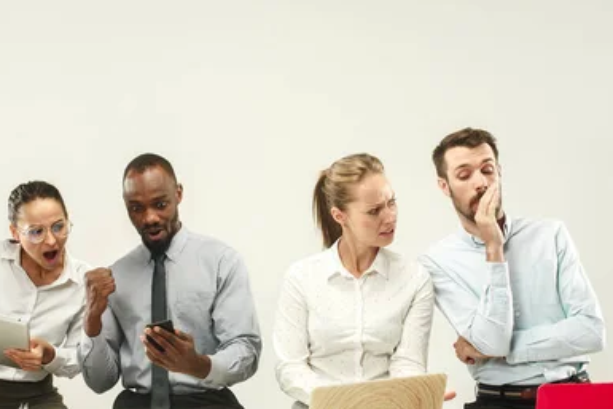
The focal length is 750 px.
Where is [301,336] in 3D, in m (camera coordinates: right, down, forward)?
(-0.02, 0.44, 2.51)

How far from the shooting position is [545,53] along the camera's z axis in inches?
136

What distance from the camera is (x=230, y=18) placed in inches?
134

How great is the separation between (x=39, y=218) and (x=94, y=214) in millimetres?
519

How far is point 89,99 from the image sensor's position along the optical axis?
11.1 feet

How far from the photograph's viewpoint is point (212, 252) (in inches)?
115

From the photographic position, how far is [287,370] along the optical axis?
243cm

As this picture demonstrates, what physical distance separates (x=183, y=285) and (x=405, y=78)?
4.55ft

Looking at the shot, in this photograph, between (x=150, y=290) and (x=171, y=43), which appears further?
(x=171, y=43)

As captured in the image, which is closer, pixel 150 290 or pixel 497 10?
pixel 150 290

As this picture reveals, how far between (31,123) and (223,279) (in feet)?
4.01

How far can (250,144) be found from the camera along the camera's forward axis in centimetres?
340

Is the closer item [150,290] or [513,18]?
[150,290]

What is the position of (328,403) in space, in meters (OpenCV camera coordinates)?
(0.05, 0.45, 1.69)

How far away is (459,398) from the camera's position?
3.51 meters

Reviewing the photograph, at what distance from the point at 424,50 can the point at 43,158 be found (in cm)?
178

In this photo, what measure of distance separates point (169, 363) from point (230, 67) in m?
1.49

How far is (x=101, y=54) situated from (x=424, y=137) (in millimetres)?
1501

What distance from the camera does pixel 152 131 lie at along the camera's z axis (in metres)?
3.38

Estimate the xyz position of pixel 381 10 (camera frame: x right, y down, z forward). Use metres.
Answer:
(0.34, -0.87, 3.43)

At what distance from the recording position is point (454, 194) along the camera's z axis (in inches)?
113
